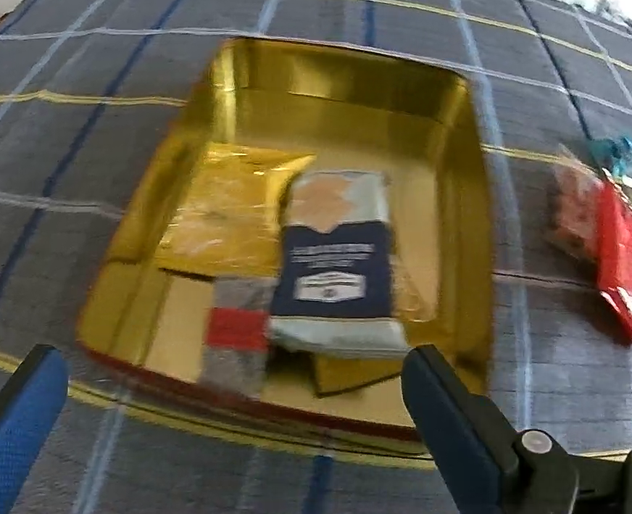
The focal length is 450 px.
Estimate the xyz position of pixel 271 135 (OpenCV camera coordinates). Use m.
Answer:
(-0.029, -0.084, 0.298)

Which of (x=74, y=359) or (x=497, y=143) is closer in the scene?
(x=74, y=359)

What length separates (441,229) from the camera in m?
0.27

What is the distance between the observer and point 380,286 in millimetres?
198

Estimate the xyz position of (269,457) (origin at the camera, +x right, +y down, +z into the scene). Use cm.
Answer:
(-1.8, 9.3, 19.3)

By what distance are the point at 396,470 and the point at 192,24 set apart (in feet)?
1.32

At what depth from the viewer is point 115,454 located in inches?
7.21

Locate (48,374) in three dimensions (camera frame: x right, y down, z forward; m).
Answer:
(-0.061, 0.029, 0.089)

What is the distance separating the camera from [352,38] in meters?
0.38

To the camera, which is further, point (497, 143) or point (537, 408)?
point (497, 143)

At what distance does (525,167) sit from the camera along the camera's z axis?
30.5 centimetres

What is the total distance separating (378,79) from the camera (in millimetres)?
297

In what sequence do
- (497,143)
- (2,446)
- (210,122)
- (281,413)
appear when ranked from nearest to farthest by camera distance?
(2,446), (281,413), (210,122), (497,143)

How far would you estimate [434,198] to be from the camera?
28.2cm

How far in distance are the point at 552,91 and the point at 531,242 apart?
195 mm

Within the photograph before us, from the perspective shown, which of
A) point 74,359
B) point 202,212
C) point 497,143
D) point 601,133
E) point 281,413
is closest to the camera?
point 281,413

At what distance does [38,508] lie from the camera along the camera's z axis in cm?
15.9

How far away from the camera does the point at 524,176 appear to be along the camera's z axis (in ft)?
0.99

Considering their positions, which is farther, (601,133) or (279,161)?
(601,133)

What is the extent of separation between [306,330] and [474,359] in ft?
0.26

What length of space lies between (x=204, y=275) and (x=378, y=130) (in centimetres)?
16.3

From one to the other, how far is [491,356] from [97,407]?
0.18m

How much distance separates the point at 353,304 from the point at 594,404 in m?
0.17
